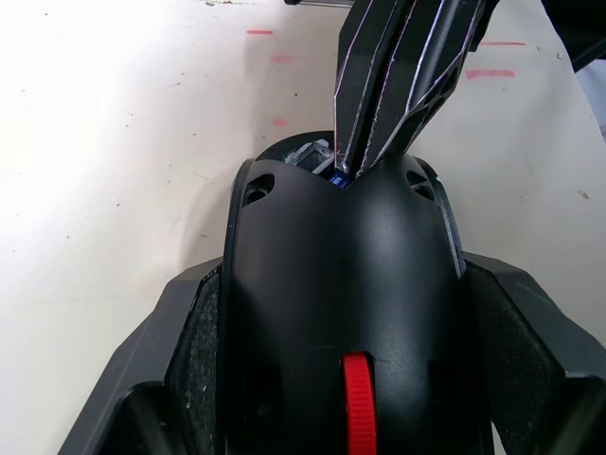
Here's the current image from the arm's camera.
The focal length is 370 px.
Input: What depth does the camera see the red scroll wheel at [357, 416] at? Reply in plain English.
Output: Looking through the camera, the red scroll wheel at [357, 416] is about 63 mm away.
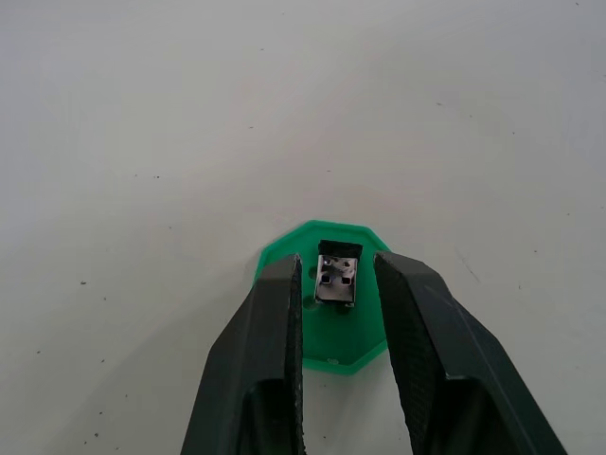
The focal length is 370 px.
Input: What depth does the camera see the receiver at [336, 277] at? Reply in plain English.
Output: Looking through the camera, the receiver at [336, 277] is about 114 mm away.
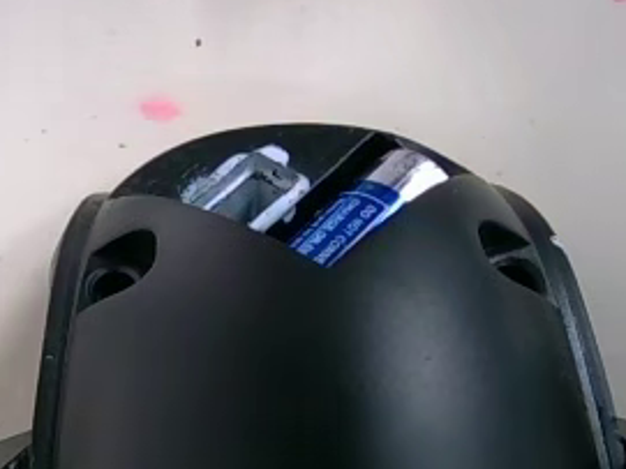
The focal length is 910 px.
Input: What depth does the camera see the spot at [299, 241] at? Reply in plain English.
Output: Looking through the camera, the spot at [299, 241] is about 97 mm away.
